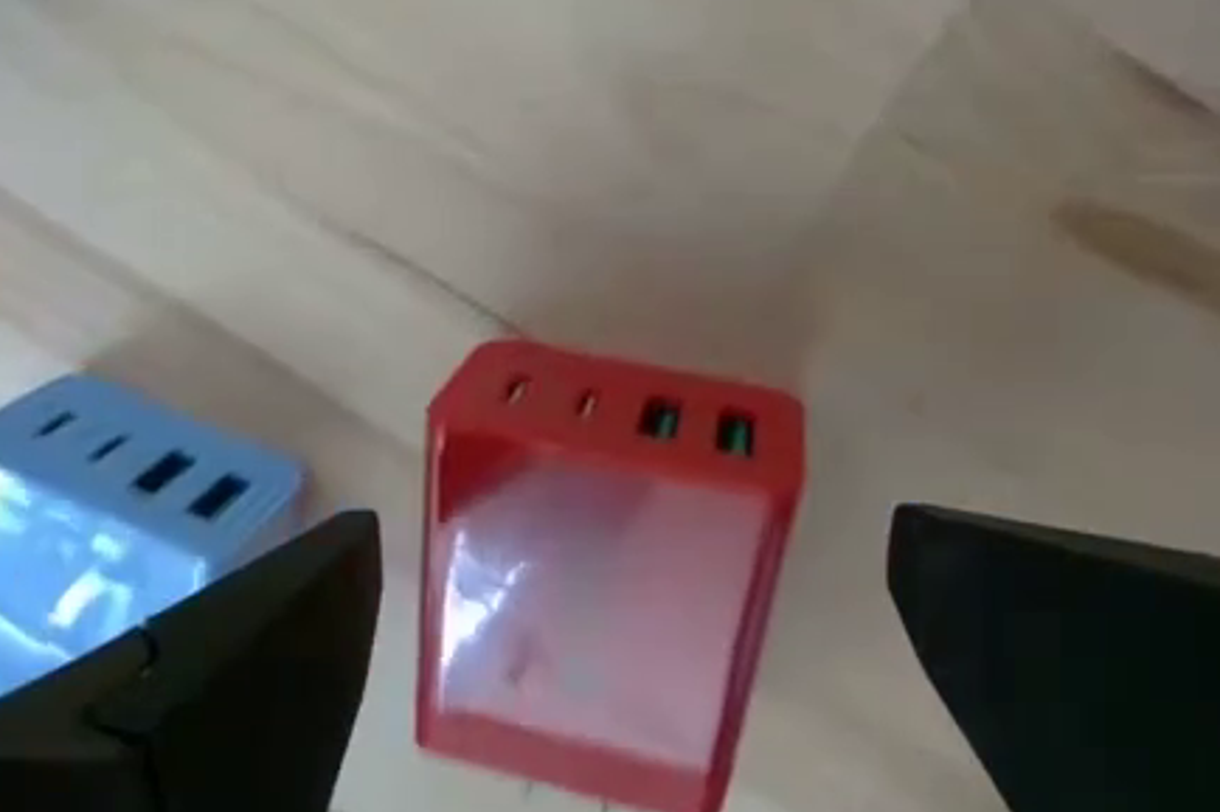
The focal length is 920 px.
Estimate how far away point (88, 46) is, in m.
0.127
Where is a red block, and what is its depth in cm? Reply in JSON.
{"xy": [608, 608], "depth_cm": 11.3}
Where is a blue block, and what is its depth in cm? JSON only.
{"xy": [119, 538], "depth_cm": 13.0}
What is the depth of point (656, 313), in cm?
12.4
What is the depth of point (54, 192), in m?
0.139
